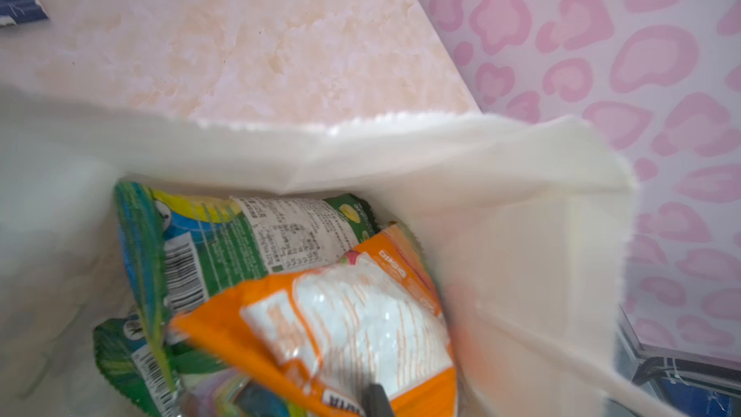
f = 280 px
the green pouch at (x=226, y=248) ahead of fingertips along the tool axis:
3.8cm
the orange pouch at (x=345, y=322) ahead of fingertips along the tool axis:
0.6cm
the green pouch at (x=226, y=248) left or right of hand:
Left
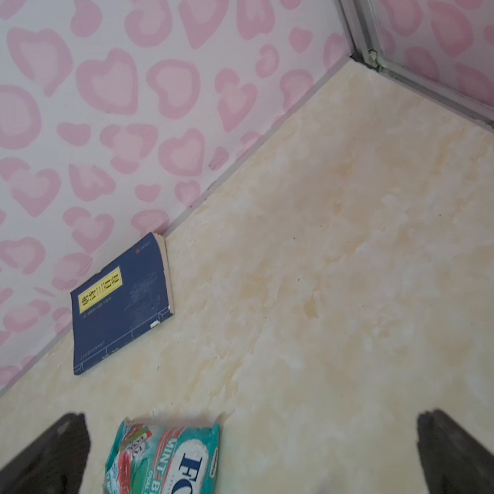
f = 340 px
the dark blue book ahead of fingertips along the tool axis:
34.3cm
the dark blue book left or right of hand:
Left
